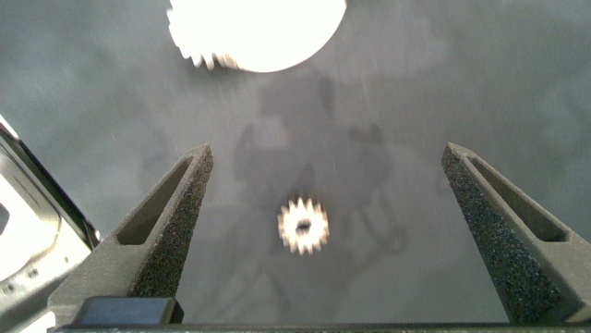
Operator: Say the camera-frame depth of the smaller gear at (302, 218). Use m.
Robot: 0.249 m, roughly.
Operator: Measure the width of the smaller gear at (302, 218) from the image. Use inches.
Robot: Probably around 1.6 in.
